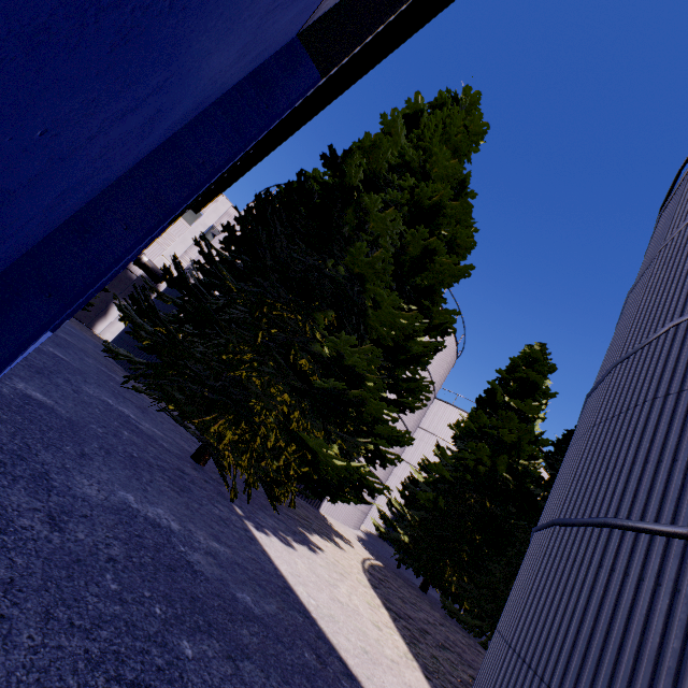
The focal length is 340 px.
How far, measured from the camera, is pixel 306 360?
773 cm

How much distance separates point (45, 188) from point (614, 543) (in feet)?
19.4

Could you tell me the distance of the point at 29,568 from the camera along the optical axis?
6.58ft

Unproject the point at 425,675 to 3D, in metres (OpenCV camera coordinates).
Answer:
(1.13, 4.62, 4.79)

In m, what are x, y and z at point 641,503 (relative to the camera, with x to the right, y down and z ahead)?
(3.25, 1.75, 3.76)

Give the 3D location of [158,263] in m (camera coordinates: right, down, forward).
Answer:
(-14.75, -6.37, 27.36)

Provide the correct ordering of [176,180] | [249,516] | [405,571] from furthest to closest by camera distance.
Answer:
[405,571] → [249,516] → [176,180]

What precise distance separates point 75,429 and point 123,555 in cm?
264

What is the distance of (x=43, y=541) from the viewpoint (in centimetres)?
228

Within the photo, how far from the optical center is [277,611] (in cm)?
361

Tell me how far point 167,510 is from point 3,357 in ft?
7.86

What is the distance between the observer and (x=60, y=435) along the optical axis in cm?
404

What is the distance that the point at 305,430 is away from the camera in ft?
23.8

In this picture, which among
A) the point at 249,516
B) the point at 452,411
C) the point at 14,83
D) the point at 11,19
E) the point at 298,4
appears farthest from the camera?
the point at 452,411

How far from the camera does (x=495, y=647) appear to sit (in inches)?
212

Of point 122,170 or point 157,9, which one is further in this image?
point 122,170

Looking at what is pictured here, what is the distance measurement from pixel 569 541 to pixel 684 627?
78.8 inches

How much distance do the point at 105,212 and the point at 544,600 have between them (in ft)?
21.9

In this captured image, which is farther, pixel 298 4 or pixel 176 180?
pixel 176 180

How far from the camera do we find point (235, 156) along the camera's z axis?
3.72 meters

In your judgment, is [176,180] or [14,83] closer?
[14,83]

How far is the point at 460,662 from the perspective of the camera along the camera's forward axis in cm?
684

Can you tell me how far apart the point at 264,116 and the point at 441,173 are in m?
6.45
